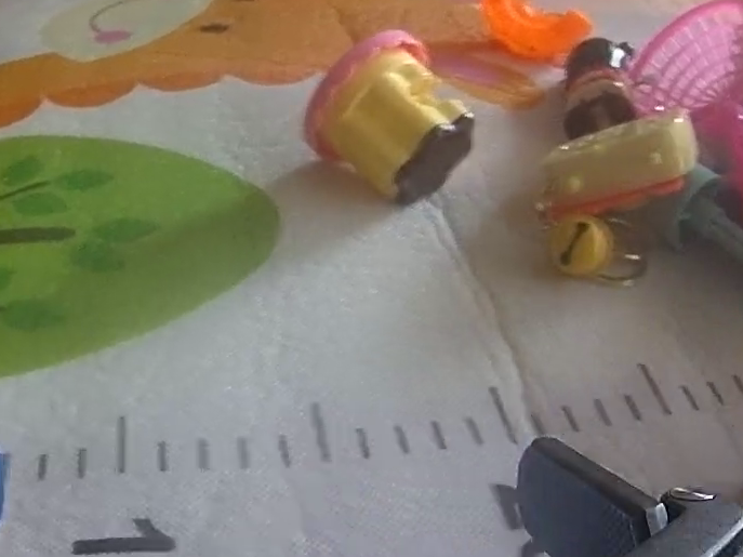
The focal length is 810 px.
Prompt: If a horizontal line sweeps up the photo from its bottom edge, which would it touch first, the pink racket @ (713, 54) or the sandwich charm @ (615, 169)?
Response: the sandwich charm

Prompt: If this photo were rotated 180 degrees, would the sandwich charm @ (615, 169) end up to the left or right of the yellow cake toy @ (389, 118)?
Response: left

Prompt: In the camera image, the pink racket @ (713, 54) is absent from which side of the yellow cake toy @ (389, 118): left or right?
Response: left

